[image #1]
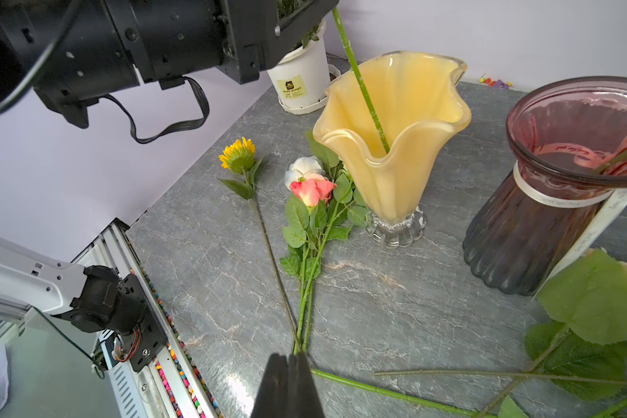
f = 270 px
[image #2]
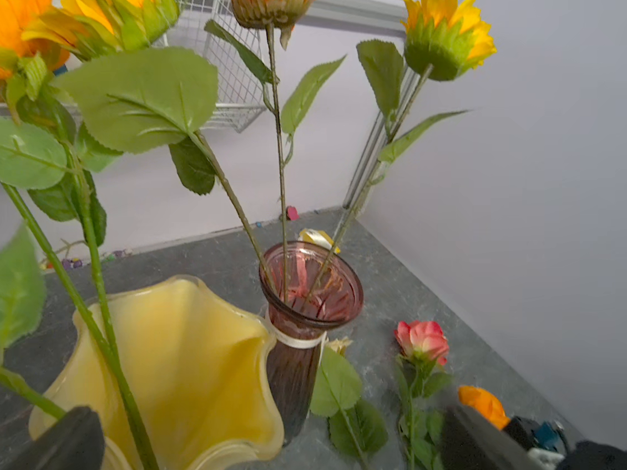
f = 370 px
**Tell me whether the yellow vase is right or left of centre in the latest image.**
left

